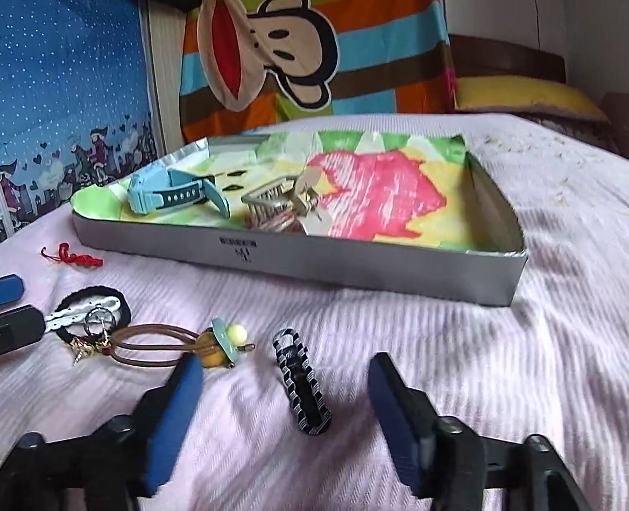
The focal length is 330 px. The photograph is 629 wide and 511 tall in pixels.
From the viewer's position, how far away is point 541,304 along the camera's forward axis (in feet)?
0.50

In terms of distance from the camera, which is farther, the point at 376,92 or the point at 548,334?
the point at 376,92

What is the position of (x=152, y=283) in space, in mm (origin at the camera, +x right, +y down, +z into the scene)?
(-110, 18, 205)

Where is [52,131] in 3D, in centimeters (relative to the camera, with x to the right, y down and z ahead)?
(-75.8, -38.8, 70.2)

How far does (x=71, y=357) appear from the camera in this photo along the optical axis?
135 mm

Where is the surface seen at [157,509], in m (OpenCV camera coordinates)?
(-0.051, 0.086, 0.078)

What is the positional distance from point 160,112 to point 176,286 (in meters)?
1.38

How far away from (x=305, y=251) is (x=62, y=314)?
0.516 ft

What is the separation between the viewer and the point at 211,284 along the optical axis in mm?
212

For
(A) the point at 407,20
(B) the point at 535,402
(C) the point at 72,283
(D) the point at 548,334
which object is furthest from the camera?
(A) the point at 407,20

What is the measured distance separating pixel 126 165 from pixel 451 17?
1675mm

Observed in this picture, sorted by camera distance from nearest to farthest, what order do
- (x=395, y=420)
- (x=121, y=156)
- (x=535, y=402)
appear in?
(x=395, y=420) → (x=535, y=402) → (x=121, y=156)

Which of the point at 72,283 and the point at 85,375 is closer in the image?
the point at 85,375

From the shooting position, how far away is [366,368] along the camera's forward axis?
0.460 feet

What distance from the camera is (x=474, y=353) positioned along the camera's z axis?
0.13 metres

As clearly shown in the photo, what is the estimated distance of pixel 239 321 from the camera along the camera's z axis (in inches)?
7.34

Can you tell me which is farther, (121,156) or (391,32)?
(391,32)

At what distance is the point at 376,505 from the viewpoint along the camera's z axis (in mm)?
87

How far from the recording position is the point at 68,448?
0.05 metres

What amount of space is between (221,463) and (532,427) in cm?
12.3

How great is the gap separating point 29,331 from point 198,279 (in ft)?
0.39

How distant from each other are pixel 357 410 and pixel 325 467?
2.7 centimetres

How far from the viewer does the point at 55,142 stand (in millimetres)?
715
